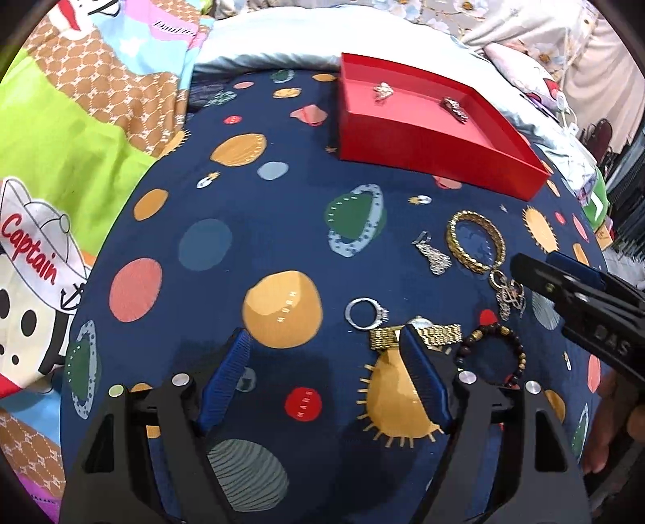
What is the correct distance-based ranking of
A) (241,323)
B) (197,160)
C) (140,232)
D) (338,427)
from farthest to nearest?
1. (197,160)
2. (140,232)
3. (241,323)
4. (338,427)

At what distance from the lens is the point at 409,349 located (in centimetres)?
10.0

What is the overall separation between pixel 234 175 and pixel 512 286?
0.820 feet

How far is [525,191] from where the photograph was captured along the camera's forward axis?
0.204m

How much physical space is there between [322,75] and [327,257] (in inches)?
13.31

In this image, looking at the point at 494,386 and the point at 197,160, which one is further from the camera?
the point at 197,160

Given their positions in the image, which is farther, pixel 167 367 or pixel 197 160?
pixel 197 160

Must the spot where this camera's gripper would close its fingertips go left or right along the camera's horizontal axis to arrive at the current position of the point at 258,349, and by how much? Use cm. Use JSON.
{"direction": "left", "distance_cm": 3.5}

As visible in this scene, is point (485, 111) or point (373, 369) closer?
point (373, 369)

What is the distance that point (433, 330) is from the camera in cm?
13.8

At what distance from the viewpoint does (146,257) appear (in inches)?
5.74

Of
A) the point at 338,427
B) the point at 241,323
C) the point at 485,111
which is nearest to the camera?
the point at 338,427

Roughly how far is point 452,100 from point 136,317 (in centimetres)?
47.4

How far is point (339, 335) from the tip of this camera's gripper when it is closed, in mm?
13

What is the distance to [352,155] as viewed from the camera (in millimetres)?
198

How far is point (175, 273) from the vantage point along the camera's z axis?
0.468ft

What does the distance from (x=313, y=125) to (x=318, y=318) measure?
0.651ft

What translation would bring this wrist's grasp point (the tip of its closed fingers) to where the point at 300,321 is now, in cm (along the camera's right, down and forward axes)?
(-1.2, -0.1, 0.7)

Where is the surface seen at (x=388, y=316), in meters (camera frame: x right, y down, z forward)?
(0.040, 0.033, 0.144)

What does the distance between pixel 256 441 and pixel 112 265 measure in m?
0.161

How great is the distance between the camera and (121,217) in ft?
0.529

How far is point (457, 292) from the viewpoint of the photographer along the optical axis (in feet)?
0.512

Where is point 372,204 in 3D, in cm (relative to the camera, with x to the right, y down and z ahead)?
(3.8, -4.4, 18.3)

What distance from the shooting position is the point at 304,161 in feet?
0.660

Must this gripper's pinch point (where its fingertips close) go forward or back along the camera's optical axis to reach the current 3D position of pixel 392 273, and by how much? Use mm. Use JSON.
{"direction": "forward", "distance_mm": 27}

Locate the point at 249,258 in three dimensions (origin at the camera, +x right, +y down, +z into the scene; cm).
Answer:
(-4.6, -0.2, 15.3)

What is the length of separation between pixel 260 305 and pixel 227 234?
57 mm
